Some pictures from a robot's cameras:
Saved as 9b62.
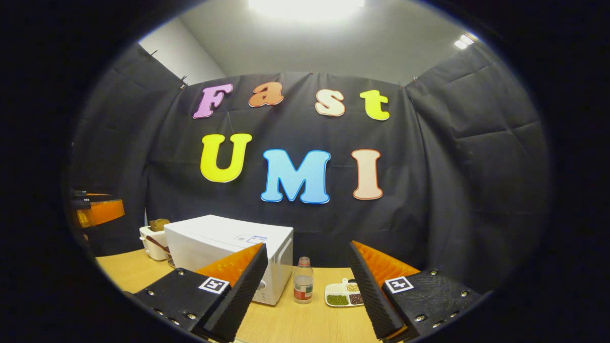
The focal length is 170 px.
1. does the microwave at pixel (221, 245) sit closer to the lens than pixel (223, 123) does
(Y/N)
Y
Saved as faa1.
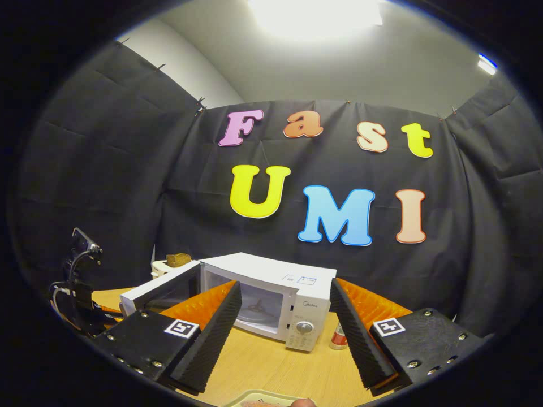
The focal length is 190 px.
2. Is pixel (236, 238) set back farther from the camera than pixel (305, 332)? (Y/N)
Y
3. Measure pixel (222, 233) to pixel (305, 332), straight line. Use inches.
30.2 in
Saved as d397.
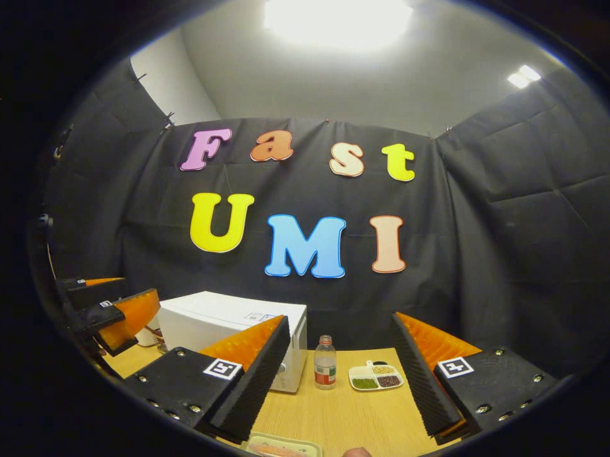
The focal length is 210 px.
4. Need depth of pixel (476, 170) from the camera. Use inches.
24.7 in
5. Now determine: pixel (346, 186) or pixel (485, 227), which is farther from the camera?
pixel (346, 186)
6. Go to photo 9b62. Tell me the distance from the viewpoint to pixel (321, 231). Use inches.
29.9 in
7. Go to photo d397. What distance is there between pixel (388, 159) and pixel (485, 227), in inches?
25.3 in
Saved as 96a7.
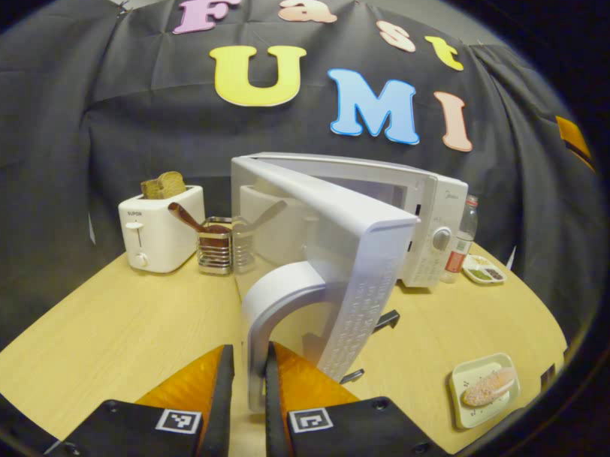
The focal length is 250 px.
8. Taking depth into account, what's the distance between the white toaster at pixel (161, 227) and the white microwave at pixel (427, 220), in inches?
20.9 in
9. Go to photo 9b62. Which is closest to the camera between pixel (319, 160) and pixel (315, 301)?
pixel (315, 301)
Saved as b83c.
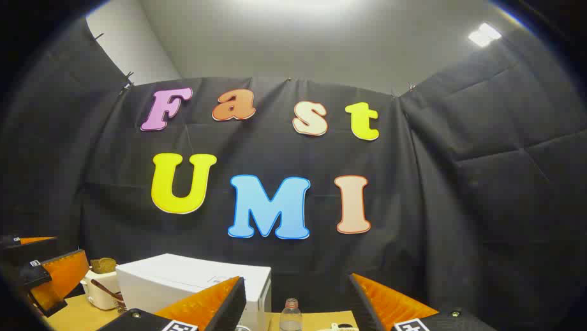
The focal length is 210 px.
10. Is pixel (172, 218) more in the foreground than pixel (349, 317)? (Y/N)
N
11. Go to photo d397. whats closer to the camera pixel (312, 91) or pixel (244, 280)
pixel (244, 280)
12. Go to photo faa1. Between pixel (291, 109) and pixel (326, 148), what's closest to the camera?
pixel (326, 148)
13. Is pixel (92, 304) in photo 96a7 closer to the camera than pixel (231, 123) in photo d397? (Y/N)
Y
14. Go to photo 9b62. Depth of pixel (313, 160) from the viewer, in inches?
32.6 in
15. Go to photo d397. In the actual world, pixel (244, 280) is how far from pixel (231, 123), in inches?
43.0 in
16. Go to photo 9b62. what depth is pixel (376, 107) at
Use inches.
34.3 in
